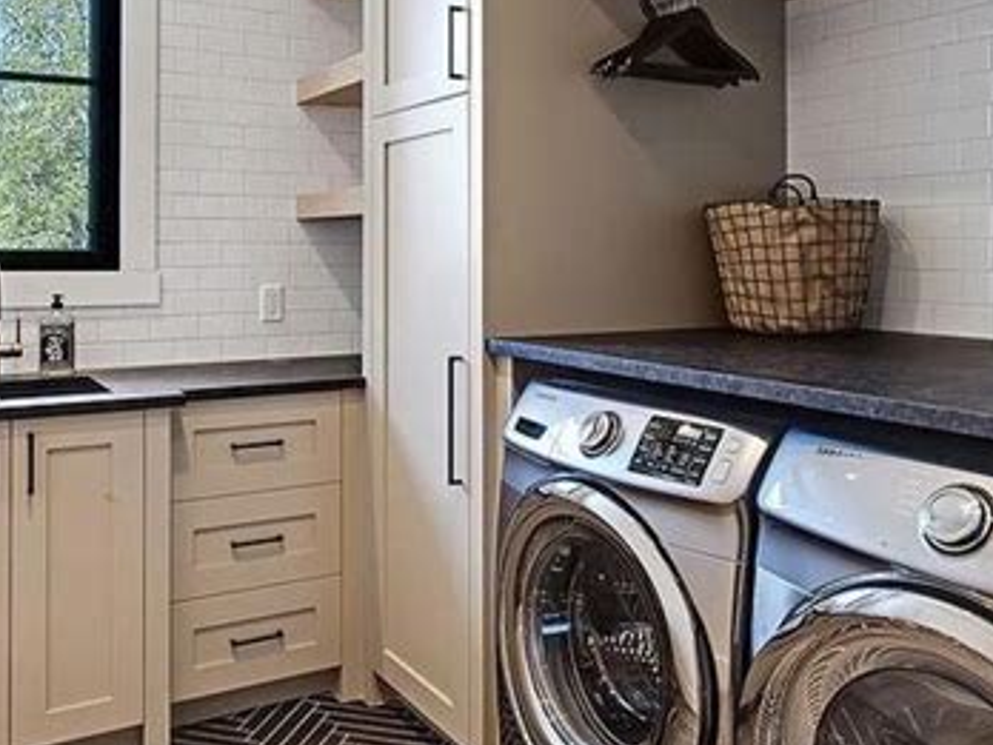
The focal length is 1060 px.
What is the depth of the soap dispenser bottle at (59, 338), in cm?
306.4
